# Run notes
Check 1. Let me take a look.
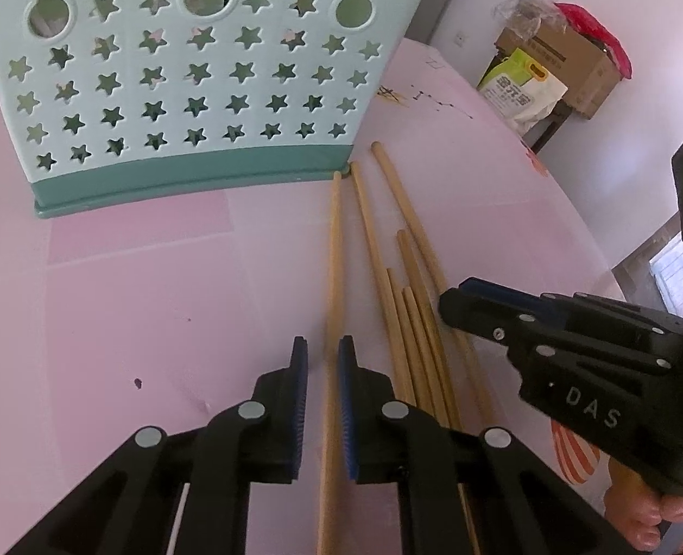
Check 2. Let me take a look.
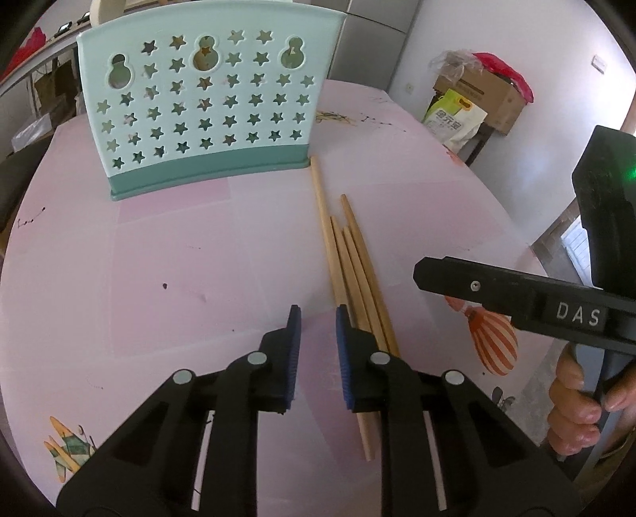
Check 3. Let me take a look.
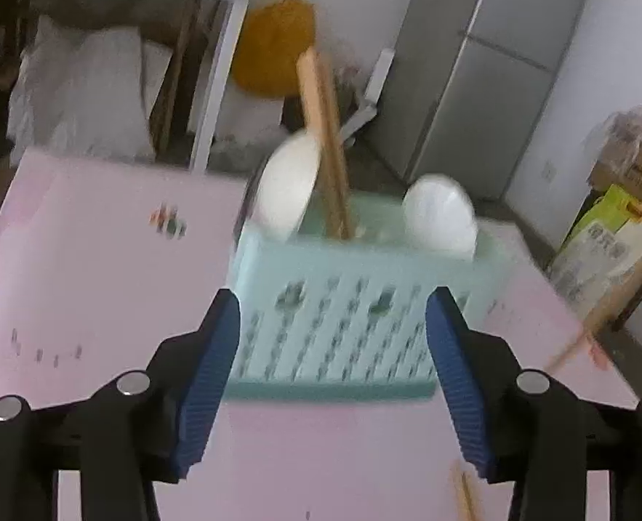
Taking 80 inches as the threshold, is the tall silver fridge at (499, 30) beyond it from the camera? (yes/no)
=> no
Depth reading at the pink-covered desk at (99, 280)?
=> It's 13.7 inches away.
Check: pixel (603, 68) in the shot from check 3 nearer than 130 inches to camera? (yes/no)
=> yes
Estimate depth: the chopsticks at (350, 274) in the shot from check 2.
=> I'd say 6.0 inches.
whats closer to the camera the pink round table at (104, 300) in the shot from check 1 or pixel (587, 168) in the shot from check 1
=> That would be the pink round table at (104, 300) in the shot from check 1.
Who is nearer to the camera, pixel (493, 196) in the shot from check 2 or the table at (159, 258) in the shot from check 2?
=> I'd say the table at (159, 258) in the shot from check 2.
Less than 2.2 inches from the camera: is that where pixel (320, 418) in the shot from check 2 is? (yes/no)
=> no
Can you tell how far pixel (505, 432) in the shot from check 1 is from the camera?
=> It's 2.7 inches away.
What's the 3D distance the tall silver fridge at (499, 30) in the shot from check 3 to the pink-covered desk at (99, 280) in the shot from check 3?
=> Around 72.6 inches, point to point.
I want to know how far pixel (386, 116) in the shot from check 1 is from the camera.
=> About 10.1 inches from the camera.
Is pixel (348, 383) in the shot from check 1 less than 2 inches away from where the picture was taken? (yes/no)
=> no
